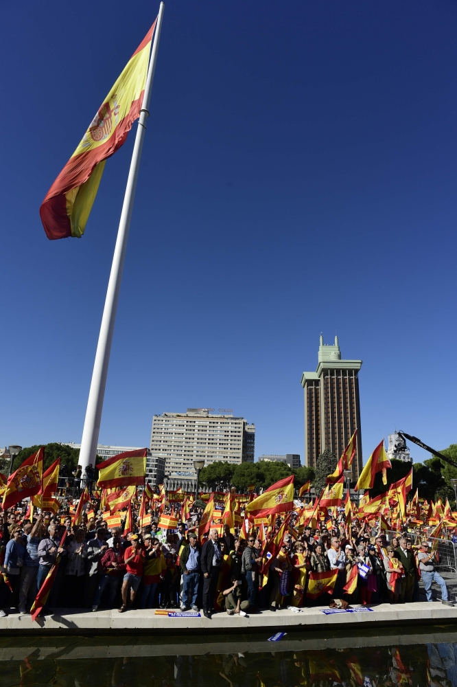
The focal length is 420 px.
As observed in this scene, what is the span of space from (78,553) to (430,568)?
8928 millimetres

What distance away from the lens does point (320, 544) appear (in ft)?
41.6

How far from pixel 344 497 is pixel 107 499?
205 feet

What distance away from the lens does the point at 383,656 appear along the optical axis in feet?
25.0

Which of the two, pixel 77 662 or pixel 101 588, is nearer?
pixel 77 662

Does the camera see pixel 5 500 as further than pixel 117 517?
No

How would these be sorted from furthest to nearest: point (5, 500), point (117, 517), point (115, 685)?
point (117, 517)
point (5, 500)
point (115, 685)

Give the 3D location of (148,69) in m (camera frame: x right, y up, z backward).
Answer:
(-4.67, 15.97, -24.41)

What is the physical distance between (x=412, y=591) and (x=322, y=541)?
2.98 m

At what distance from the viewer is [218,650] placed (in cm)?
749

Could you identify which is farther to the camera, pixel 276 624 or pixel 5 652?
pixel 276 624

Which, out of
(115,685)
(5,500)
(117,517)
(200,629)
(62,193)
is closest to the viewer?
(115,685)

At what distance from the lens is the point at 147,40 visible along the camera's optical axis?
934 inches

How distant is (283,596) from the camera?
9.71 meters

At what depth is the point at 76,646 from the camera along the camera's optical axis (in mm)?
7387

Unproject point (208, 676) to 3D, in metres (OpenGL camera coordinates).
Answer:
(-0.32, -5.21, -6.55)

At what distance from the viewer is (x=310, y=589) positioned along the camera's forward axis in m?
9.97

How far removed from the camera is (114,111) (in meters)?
22.5

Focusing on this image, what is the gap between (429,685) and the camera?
21.5 ft

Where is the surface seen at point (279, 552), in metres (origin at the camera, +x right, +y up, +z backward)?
(1.21, -4.94, -9.88)

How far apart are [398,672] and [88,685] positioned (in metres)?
4.98

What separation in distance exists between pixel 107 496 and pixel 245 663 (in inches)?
437

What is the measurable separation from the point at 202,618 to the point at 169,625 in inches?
27.5
